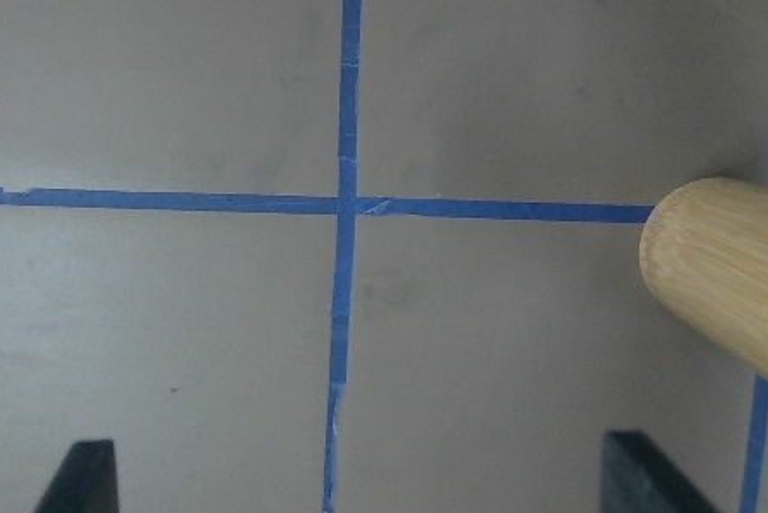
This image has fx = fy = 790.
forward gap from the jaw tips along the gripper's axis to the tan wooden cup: 194 mm
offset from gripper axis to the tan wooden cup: 180 mm to the right, 6 mm up
